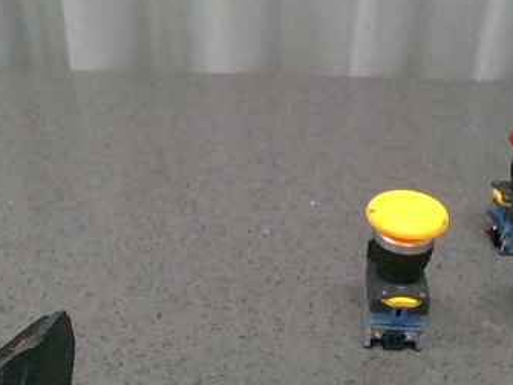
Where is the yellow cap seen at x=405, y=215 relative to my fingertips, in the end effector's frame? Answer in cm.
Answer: right by 6.0 cm, down by 8.2 cm and forward by 16.8 cm
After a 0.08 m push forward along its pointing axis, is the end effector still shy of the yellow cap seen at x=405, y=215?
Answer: yes
